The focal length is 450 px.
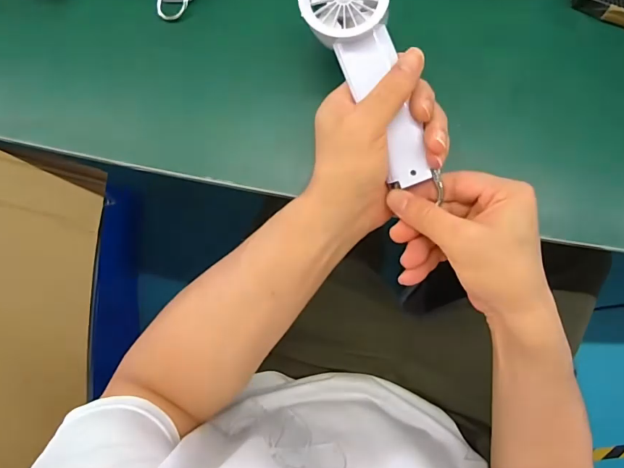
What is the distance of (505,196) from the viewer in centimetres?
28.2

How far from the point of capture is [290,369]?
1.555ft

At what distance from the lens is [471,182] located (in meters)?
0.301

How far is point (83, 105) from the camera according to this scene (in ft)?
1.349

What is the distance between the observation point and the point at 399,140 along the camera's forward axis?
30.0cm

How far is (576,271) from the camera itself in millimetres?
446

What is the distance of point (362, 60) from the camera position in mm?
297

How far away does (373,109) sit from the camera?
0.277 metres

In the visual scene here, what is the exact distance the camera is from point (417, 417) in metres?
0.407

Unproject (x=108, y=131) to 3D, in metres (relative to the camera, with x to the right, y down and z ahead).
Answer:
(-0.205, -0.095, 0.402)

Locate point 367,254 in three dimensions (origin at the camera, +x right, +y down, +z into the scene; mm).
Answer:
(62, 23, 504)
